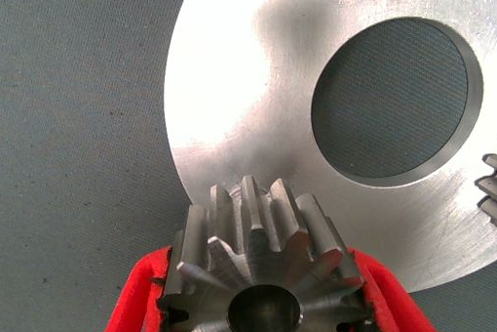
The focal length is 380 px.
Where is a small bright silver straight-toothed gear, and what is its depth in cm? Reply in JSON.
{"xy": [264, 280], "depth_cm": 7.5}
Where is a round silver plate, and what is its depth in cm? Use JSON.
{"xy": [270, 8], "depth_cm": 10.3}
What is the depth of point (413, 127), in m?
0.122
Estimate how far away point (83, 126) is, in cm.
12.1
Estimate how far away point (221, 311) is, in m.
0.078
